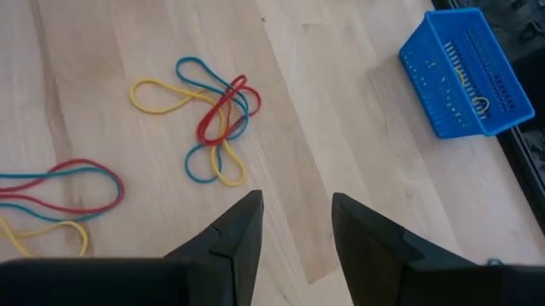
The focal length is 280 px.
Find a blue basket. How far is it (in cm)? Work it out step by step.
Pixel: (473, 76)
Edges: (418, 94), (503, 53)
Span in pixels = √((503 − 418)² + (94 − 53)²) = 94 px
Actual span ≈ 11.7 cm
Depth = focal length × actual span ÷ span in pixels = 280 × 11.7 ÷ 94 = 34.9 cm
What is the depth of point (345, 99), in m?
0.300
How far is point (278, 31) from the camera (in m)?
0.291
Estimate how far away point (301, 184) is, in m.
0.252
